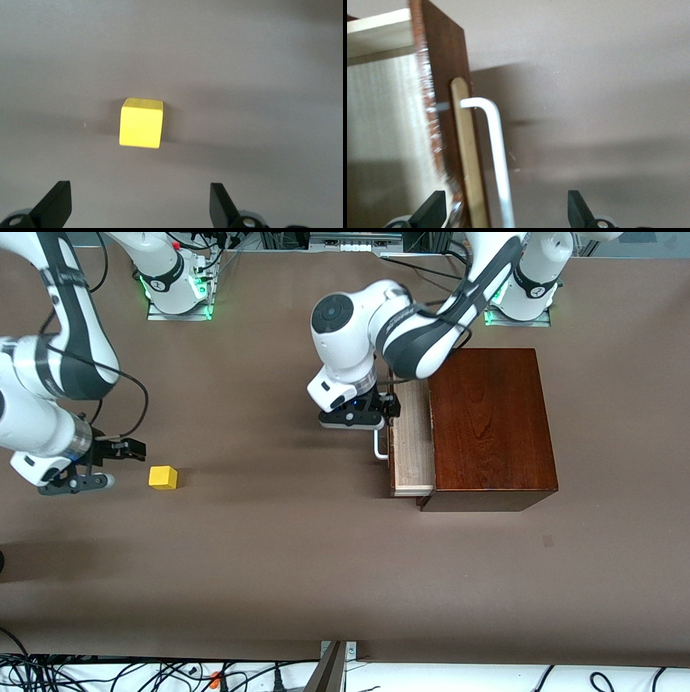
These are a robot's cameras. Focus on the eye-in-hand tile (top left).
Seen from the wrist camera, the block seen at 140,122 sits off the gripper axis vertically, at 0.8 in up.
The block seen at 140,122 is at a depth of 11.2 in.
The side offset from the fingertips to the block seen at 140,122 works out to 0.4 in left.
